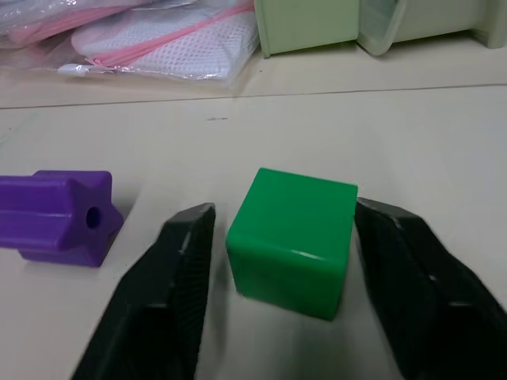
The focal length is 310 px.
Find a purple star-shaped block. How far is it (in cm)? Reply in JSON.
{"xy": [59, 214], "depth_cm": 9.3}
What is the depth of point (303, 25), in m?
0.189
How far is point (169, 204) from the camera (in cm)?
12.0
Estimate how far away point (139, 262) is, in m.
0.072
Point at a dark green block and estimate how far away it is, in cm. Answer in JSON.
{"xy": [293, 237], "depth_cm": 7.3}
